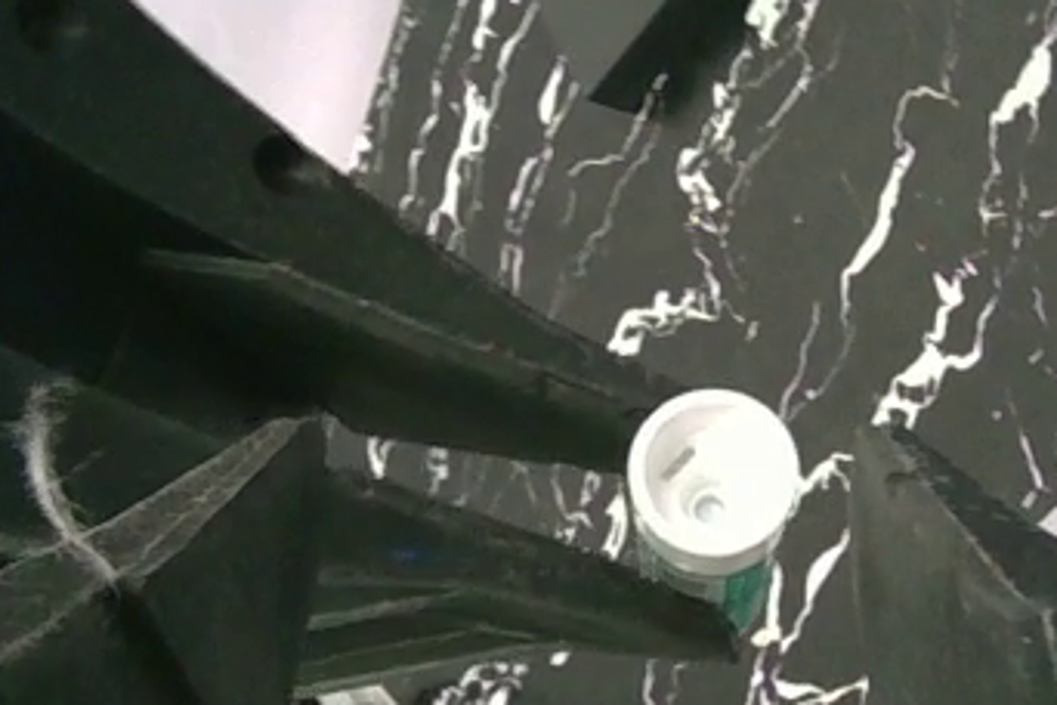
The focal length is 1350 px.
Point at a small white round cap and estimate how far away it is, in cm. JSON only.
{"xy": [715, 459], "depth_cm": 15.8}
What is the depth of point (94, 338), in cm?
16.9
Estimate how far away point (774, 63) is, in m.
0.507
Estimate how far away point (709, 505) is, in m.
0.158
